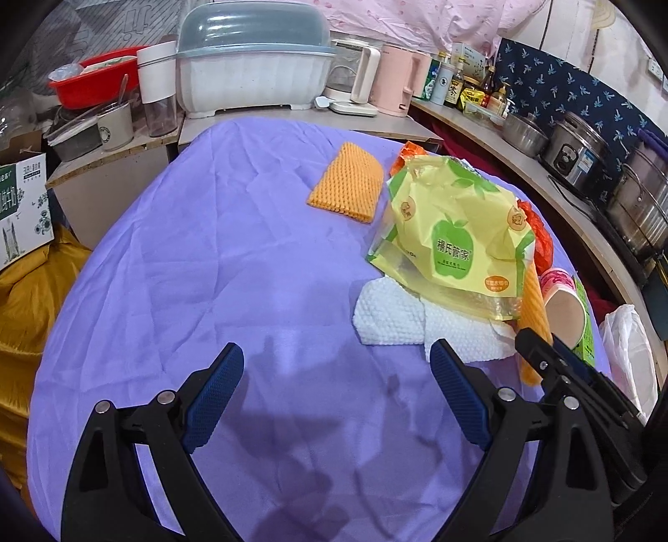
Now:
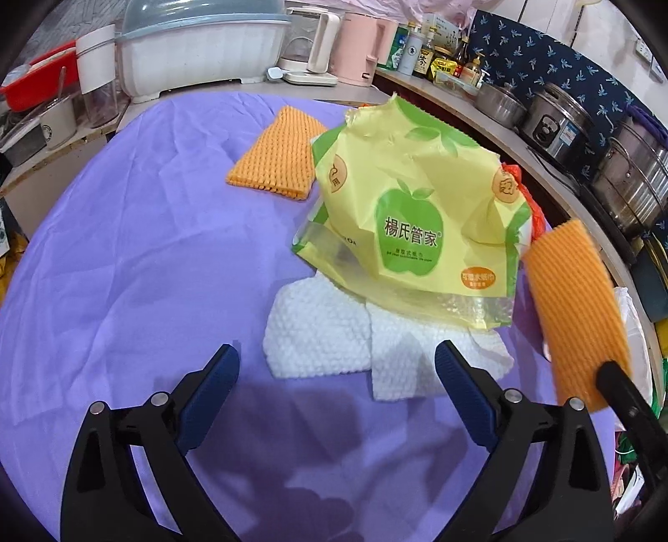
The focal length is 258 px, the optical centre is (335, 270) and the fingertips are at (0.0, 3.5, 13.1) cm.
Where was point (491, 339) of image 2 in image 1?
[505, 328]
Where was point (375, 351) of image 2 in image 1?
[427, 329]
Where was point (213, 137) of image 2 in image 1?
[286, 163]
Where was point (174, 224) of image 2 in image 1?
[270, 232]
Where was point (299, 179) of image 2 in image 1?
[366, 206]
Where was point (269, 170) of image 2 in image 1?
[343, 197]
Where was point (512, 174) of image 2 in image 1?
[523, 209]
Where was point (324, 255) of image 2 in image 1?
[391, 264]
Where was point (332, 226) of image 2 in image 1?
[398, 243]
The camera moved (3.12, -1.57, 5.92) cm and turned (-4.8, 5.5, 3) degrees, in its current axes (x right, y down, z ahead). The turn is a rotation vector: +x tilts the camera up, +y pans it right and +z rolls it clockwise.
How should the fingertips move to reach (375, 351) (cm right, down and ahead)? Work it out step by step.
In image 1: (427, 329)
Lens distortion: small
With the camera's turn undone = (427, 329) rotated by (4.8, -5.5, -3) degrees = (401, 301)
Parallax in y = 301 − 351 = -50 px
Pixels from centre = 301 − 270 = 31 px
Depth = (focal length × move down − pixels from centre × move ahead) / parallax = (258 × (-1.57) − 31 × 5.92) / (-50) = (-405.06 − 183.52) / (-50) = -588.58 / (-50) = 11.8 cm
Right of the camera = (x − centre x) × depth / focal length = (375 − 335) × 11.8 / 258 = 1.8 cm
Down from the camera = (y − centre y) × depth / focal length = (351 − 270) × 11.8 / 258 = 3.7 cm
From the fingertips = (right, down, depth) − fingertips = (1.8, 3.7, 11.8) − (0.0, 3.5, 13.1) = (1.8, 0.2, -1.3) cm
Between the fingers? yes
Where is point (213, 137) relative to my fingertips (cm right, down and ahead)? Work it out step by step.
In image 1: (286, 163)
Lens distortion: too large to triangulate
Estimated depth ≈ 22.4 cm
Right of the camera ≈ -12.8 cm
Down from the camera ≈ -14.1 cm
From the fingertips = (right, down, depth) − fingertips = (-12.8, -14.1, 22.4) − (0.0, 3.5, 13.1) = (-12.8, -17.6, 9.3) cm
Between the fingers? no
